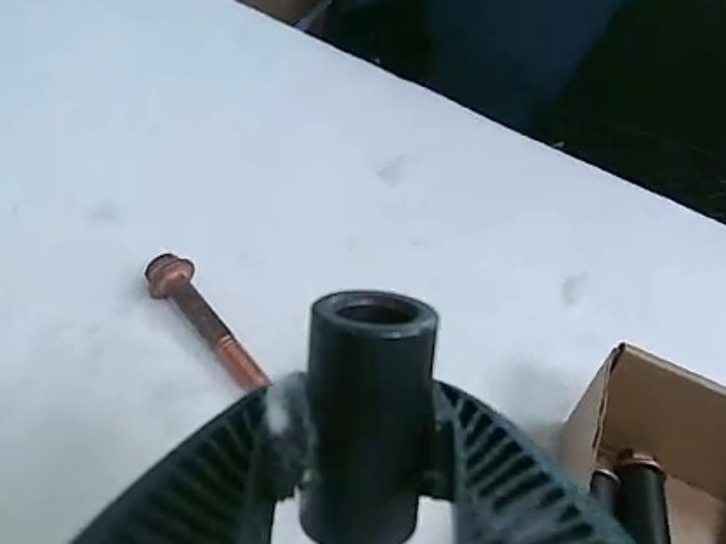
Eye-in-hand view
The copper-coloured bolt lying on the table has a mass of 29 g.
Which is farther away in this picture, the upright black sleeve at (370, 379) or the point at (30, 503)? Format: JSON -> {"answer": "point at (30, 503)"}
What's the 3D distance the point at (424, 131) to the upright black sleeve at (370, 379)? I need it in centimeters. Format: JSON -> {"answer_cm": 38.2}
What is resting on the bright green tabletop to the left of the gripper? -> A bolt, but the tabletop is white.
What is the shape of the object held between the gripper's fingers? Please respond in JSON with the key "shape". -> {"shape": "hollow cylinder"}
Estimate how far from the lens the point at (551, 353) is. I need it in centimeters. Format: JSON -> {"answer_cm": 36.0}
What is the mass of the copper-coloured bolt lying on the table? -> 29 g
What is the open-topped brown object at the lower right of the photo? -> It is a cardboard box.
